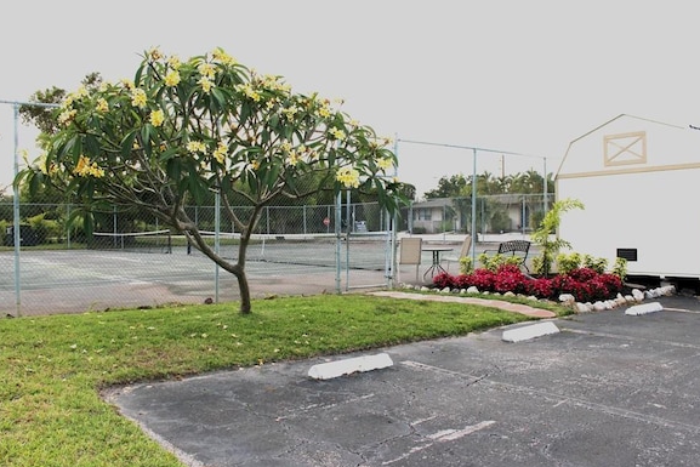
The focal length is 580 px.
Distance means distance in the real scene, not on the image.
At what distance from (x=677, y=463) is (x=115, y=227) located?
1715 centimetres

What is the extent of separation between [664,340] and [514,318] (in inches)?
77.6

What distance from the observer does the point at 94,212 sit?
643cm

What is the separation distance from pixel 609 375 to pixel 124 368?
14.7ft

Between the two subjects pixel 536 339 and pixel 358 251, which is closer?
pixel 536 339

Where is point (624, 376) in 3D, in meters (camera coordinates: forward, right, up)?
(5.41, 2.56, -1.33)

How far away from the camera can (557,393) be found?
4888mm

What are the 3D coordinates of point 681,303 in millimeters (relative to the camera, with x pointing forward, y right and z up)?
(10273, 5863, -1245)

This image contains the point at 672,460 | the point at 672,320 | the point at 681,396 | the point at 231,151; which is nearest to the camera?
the point at 672,460

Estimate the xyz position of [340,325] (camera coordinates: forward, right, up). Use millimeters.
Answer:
(7340, -122, -1161)

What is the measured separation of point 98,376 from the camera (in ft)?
16.5

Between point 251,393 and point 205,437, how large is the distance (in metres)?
1.02

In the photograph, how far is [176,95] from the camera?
5.83 meters

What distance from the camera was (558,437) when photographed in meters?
3.86

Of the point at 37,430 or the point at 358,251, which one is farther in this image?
the point at 358,251

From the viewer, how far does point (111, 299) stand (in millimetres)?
10174

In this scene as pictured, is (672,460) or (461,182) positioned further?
(461,182)

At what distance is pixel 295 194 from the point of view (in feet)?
23.4

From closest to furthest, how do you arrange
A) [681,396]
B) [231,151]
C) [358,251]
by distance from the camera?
1. [681,396]
2. [231,151]
3. [358,251]

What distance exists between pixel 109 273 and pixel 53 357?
10063mm

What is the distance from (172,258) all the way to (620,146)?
14209mm

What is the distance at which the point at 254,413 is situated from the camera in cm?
434

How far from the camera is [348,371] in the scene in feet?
18.1
